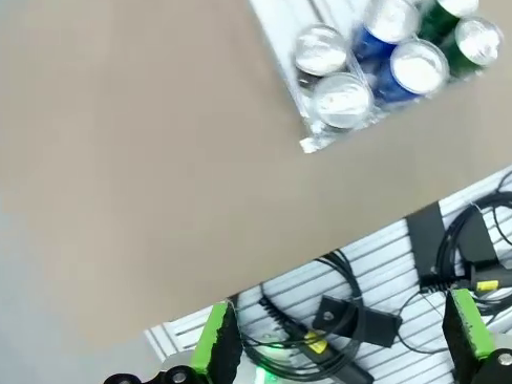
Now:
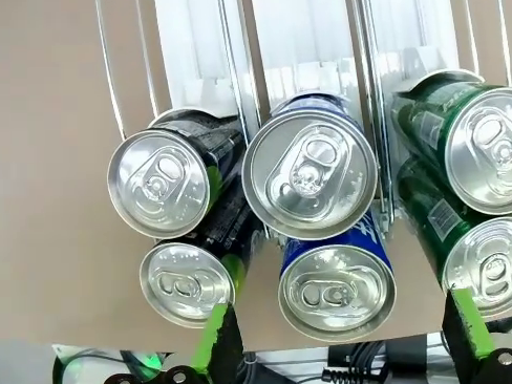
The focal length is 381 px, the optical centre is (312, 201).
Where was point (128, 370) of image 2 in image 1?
[249, 358]
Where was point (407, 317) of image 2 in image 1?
[463, 166]
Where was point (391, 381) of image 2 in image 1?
[476, 275]
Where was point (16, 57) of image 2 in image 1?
[145, 68]
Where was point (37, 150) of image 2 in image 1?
[173, 127]
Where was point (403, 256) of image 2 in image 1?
[443, 121]
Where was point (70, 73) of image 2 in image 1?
[197, 67]
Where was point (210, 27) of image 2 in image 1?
[290, 17]
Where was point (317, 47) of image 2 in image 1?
[352, 14]
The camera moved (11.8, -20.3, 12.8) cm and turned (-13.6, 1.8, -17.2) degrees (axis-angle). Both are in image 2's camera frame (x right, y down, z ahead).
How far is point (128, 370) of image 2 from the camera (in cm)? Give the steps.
Same point in image 1: (249, 358)
Lens distortion: too large to triangulate
Depth: about 53.4 cm
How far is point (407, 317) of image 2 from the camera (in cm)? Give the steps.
Same point in image 1: (463, 166)
Lens distortion: too large to triangulate
Depth: about 33.4 cm
